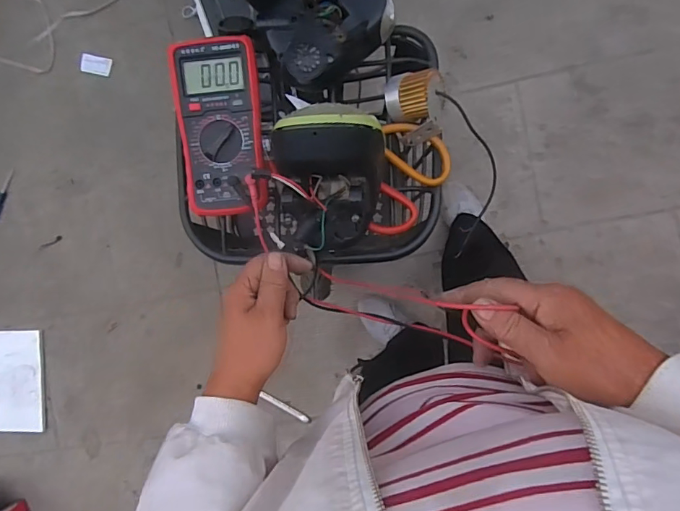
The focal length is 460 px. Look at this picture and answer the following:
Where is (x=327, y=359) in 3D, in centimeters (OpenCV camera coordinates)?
(-3.8, 29.3, 131.1)

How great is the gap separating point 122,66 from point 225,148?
3.665 ft

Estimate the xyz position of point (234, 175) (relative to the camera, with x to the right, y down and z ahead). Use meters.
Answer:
(-0.115, -0.086, 0.495)

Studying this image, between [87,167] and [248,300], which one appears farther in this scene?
[87,167]

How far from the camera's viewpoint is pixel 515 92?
124.3 cm

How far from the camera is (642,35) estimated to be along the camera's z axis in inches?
48.85

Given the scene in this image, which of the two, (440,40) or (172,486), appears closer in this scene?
(172,486)

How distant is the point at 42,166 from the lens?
137.6cm

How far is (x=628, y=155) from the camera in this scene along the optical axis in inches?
48.45

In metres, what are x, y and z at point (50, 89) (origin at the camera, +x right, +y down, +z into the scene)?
(-0.895, -0.511, 1.372)

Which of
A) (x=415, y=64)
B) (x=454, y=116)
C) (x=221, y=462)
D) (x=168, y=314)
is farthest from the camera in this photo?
(x=168, y=314)

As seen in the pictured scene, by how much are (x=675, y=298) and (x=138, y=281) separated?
57.42 inches

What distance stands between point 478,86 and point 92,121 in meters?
1.126

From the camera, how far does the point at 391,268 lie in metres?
1.250

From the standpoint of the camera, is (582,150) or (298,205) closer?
(298,205)

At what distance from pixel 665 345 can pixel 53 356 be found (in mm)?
1716

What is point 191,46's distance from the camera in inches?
18.97

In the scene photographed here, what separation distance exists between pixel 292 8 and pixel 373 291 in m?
0.852

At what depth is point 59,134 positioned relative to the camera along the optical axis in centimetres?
137.8

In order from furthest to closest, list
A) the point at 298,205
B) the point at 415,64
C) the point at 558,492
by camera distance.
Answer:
the point at 415,64 → the point at 298,205 → the point at 558,492

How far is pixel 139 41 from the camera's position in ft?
4.462

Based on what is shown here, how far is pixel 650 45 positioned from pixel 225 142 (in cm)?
124.6

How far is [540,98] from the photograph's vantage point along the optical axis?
1.236 metres
